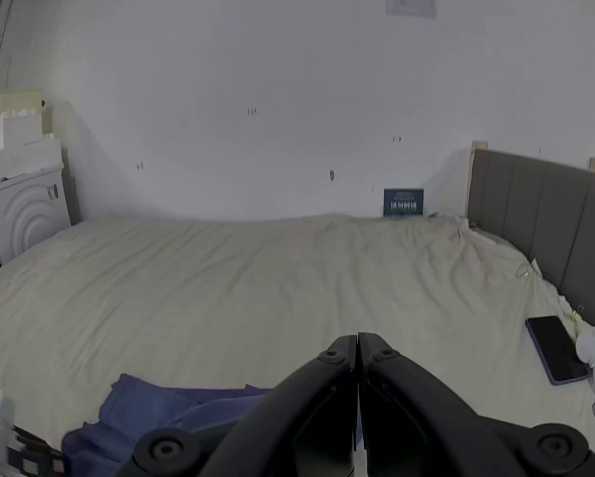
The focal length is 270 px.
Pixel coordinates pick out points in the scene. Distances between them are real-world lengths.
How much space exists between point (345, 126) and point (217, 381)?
99.5cm

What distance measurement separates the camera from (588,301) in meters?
0.307

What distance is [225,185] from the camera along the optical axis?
4.003 ft

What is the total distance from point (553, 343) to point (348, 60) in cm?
115.1

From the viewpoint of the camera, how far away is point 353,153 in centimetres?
107.9

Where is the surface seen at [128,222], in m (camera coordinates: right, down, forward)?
(-0.868, -0.062, 1.243)

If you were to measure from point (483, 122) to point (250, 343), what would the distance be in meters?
1.204

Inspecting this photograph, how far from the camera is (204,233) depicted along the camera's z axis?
105.3 centimetres

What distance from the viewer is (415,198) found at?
3.606 feet

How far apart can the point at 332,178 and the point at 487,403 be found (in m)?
0.995

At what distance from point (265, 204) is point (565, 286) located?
113.1 cm

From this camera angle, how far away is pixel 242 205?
4.065 ft

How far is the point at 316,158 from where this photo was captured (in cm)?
111.3

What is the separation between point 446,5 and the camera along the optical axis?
755 millimetres

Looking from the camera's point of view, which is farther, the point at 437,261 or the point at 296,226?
the point at 296,226

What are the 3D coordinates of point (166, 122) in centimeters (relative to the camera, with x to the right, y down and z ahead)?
(-65.7, -52.6, 116.3)

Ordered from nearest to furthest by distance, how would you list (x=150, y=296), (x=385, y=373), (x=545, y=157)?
1. (x=385, y=373)
2. (x=150, y=296)
3. (x=545, y=157)

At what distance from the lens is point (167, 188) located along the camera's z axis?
4.192 feet

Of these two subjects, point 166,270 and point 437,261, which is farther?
point 166,270

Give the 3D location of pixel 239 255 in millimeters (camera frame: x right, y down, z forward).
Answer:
(-179, 53, 832)

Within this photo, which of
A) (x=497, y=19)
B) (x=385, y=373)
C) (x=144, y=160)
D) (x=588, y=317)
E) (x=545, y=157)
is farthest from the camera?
(x=144, y=160)

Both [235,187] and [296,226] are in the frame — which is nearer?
[296,226]

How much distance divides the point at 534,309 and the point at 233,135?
121.8cm
